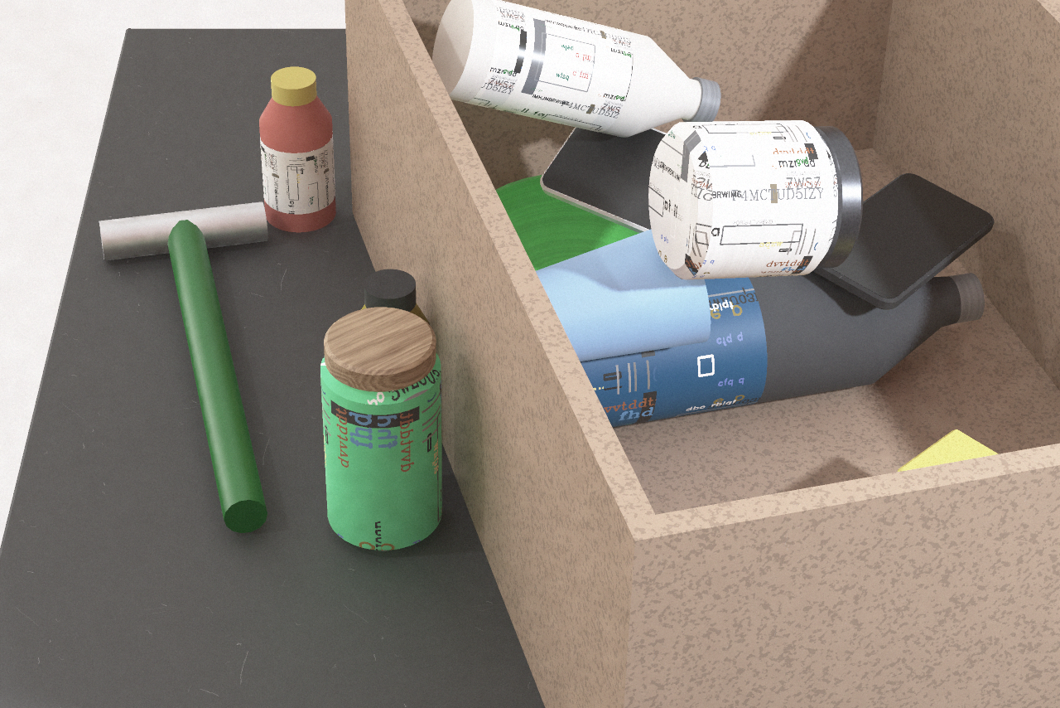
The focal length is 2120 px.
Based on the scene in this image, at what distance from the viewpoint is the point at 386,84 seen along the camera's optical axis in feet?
4.215

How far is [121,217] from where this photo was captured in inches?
57.94

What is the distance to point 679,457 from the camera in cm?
127.4

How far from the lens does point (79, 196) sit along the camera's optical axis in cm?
293.7

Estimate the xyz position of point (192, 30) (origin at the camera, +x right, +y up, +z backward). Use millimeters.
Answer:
(-268, 257, -1685)

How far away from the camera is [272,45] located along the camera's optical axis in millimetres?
1669

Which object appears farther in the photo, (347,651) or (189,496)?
(189,496)

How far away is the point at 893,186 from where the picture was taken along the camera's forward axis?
4.413ft

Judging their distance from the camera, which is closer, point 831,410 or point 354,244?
point 831,410

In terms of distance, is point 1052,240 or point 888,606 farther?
point 1052,240

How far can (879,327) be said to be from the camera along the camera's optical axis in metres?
1.275

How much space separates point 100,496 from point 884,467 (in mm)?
464

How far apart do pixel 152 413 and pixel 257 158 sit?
0.970 feet

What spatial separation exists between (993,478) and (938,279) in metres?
0.408

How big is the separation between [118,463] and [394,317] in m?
0.215

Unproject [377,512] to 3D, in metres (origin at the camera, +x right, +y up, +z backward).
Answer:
(-0.085, -0.088, -1.182)

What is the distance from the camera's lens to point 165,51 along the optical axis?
1657 mm

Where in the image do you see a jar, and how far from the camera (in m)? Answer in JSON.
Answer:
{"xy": [382, 428], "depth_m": 1.145}
